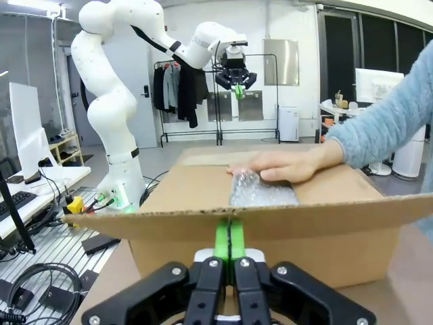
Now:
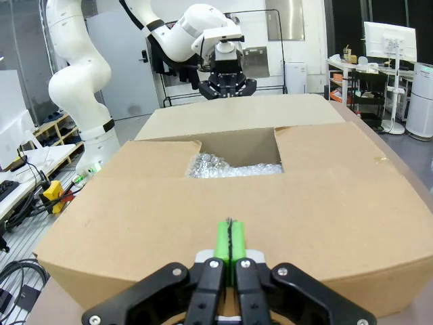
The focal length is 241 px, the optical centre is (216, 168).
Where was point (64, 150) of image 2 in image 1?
[80, 171]
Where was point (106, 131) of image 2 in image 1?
[133, 157]
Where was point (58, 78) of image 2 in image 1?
[96, 105]
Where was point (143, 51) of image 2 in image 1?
[145, 86]
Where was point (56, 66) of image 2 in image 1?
[61, 88]
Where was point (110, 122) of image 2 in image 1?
[136, 150]
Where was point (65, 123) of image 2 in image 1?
[64, 147]
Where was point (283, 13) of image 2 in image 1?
[279, 58]
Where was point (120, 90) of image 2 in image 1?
hidden
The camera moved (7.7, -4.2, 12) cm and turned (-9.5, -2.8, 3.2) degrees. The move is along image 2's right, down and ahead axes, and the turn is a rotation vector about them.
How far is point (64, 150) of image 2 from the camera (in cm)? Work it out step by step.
In image 1: (80, 171)
Lens distortion: too large to triangulate
Estimated depth ≈ 93.3 cm
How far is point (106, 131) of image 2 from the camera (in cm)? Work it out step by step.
In image 1: (133, 157)
Lens distortion: too large to triangulate
Estimated depth ≈ 65.9 cm
